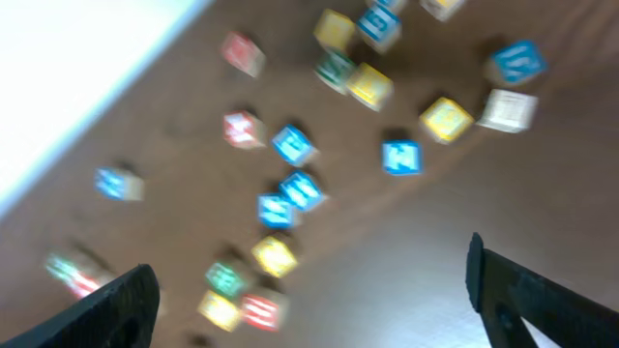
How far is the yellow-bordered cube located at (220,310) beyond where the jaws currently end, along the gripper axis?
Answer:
17.7 centimetres.
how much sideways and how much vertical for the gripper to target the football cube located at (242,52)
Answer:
Left by 7.6 centimetres / up by 4.7 centimetres.
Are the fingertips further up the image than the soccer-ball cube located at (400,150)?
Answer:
No.
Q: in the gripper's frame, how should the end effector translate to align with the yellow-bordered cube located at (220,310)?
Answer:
Left by 9.6 centimetres / down by 21.0 centimetres.
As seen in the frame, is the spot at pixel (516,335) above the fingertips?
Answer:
No.
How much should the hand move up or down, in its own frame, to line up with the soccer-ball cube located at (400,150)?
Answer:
Down by 3.5 centimetres.
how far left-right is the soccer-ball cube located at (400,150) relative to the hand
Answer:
Right by 8.9 centimetres.
